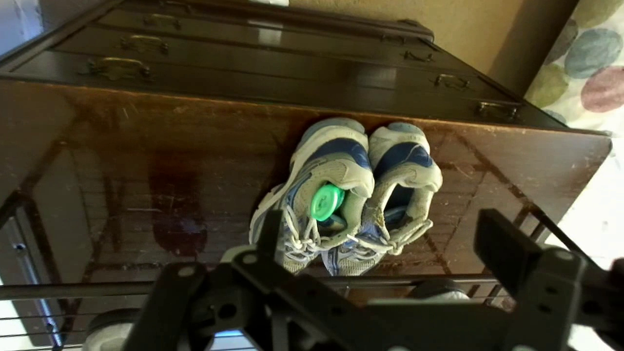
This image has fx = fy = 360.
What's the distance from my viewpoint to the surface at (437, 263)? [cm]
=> 67.8 cm
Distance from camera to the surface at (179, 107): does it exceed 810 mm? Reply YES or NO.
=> NO
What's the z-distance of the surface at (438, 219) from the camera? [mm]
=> 607 mm
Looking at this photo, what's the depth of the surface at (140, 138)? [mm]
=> 429 mm
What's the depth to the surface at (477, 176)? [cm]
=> 56.6 cm
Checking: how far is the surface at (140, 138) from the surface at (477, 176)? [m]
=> 0.490 m
